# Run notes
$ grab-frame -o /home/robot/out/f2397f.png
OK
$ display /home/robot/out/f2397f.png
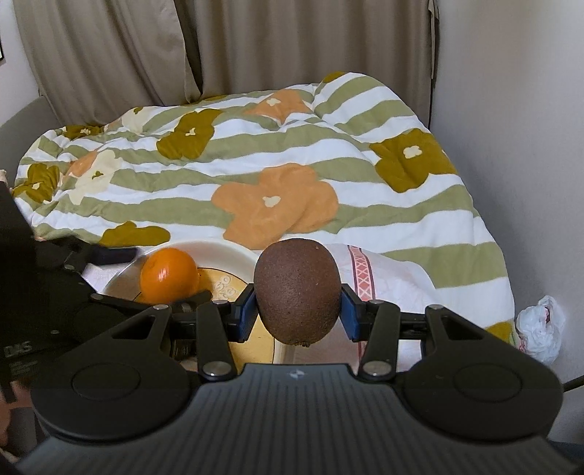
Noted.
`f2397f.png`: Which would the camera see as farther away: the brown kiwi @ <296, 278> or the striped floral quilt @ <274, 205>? striped floral quilt
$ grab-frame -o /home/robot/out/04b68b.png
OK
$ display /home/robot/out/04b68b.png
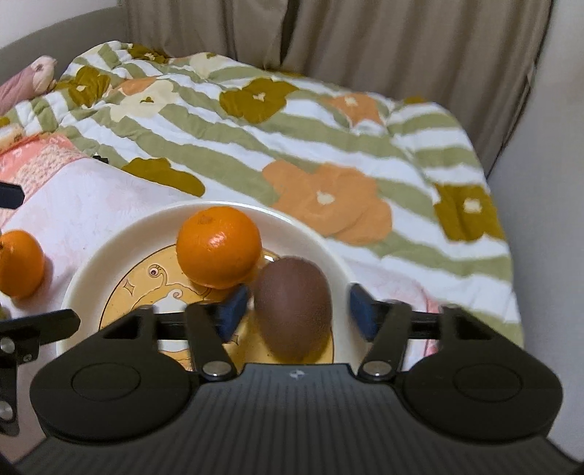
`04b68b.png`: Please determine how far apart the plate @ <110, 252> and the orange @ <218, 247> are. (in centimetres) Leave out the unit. 8.9
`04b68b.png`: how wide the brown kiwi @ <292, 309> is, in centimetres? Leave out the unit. 4.1
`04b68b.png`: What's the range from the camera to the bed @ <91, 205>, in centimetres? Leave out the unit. 22.5
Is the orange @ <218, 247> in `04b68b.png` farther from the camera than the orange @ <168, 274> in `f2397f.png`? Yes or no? no
